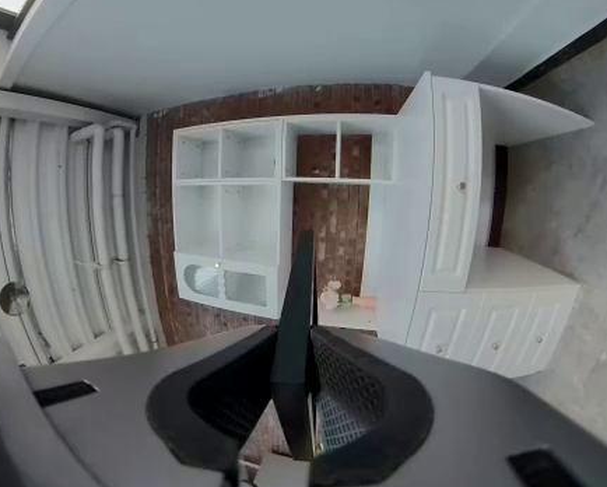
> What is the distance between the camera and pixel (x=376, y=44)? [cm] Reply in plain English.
The distance between the lens and pixel (x=376, y=44) is 69.5 centimeters.
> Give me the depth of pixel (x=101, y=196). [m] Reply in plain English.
Relative to the camera, pixel (x=101, y=196) sits at a depth of 1.095 meters.
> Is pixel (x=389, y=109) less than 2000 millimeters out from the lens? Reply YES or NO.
YES
